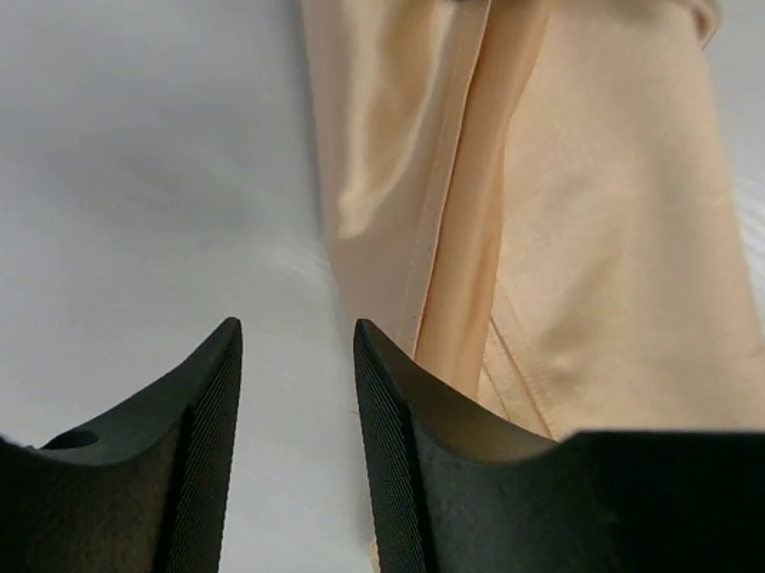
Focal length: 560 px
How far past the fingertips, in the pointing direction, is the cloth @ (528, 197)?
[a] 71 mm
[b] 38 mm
[b]
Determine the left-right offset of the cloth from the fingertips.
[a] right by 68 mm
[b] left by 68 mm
[a]
